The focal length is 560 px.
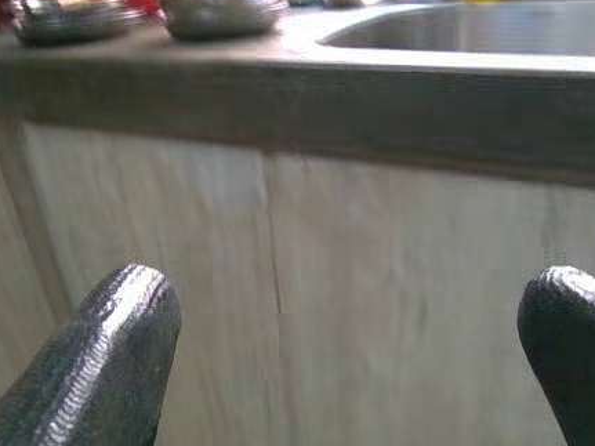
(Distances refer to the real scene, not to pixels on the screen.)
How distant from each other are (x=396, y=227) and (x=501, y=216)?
9.9 cm

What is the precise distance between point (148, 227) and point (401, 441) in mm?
415

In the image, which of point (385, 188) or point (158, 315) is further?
point (385, 188)

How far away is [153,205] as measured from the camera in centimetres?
70.4

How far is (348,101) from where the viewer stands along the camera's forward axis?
19.23 inches

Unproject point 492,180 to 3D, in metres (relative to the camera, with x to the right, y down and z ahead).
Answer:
(0.162, -0.035, 0.468)

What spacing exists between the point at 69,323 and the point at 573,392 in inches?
2.99

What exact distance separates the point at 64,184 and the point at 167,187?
20.0 centimetres

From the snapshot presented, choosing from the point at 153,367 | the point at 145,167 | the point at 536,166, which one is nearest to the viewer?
the point at 153,367

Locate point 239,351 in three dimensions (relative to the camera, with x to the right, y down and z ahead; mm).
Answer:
(-78, 173, 752)

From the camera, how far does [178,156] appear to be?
0.641 m

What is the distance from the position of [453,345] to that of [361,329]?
104 mm

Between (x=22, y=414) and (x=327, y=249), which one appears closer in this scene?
(x=22, y=414)

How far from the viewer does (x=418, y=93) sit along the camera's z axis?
1.488ft

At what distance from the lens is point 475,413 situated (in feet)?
1.951

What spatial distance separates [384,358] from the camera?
2.050ft

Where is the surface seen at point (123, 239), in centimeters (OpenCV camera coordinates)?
(-23.8, 2.3, 77.0)

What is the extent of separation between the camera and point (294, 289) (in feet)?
2.116

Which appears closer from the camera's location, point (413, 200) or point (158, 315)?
point (158, 315)

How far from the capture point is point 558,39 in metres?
0.829

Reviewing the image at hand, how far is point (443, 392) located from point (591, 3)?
58.8 centimetres

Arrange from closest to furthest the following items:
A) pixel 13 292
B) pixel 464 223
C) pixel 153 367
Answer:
pixel 153 367 < pixel 464 223 < pixel 13 292

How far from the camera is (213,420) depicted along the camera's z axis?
2.844 ft
